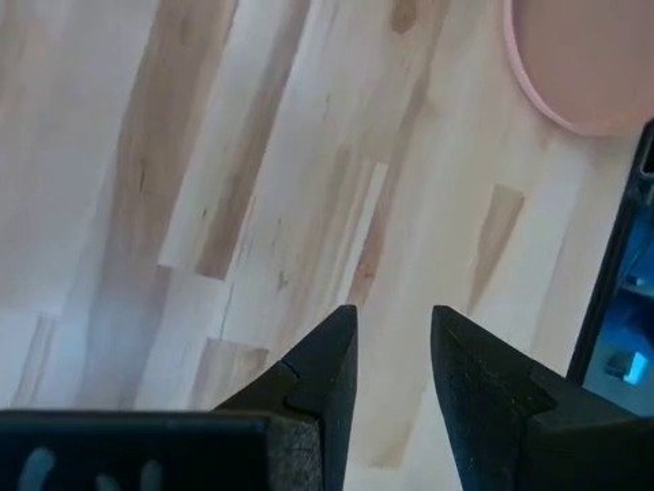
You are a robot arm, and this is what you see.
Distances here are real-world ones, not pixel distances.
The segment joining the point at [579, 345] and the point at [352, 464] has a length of 0.232 m.
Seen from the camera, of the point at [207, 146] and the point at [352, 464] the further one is the point at [352, 464].
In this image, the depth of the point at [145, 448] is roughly 0.036 m.
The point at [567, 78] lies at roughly 0.357 m from the camera.
